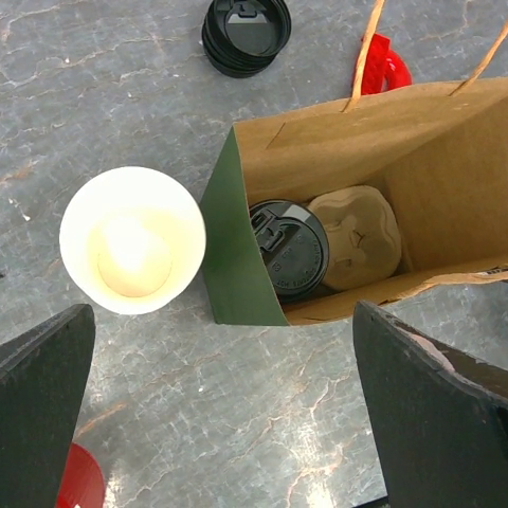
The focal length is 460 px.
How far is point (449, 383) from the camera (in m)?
0.084
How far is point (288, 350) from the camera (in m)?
0.501
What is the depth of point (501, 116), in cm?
32.2
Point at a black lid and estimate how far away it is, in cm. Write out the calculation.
Position in the image: (290, 235)
Endpoints: (278, 200), (310, 292)
Apparent span = sqrt((310 - 278)^2 + (292 - 200)^2) = 97 px
True span: about 8.1 cm
Distance from the camera = focal length * true span / apparent span = 460 * 8.1 / 97 = 38.4 cm
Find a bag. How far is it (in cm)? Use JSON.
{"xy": [473, 156], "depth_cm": 35.8}
